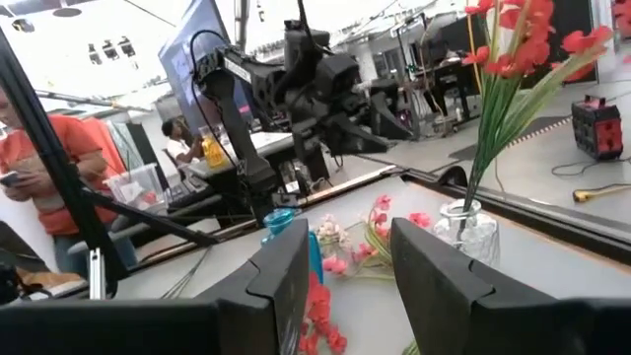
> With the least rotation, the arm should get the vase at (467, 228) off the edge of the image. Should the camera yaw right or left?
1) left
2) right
1
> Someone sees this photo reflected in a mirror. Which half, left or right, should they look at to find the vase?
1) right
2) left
2
